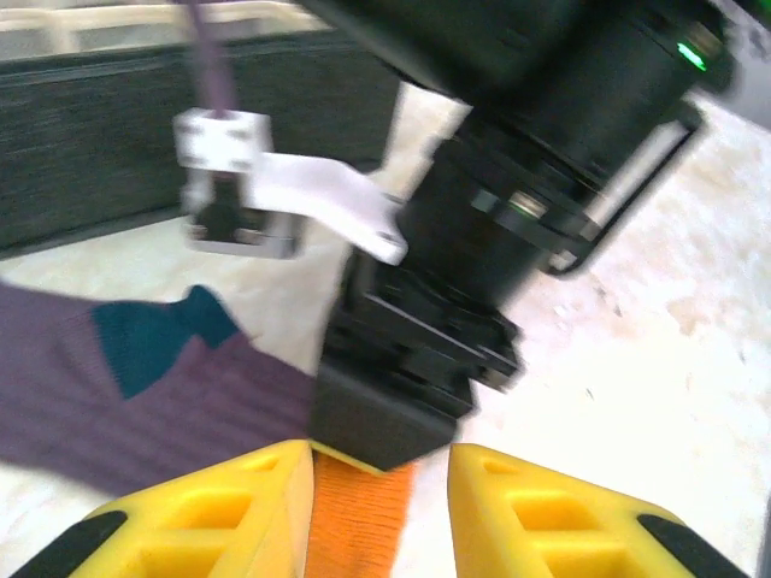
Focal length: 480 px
Relative to the gripper, the purple leg at (72, 397) is on the left.
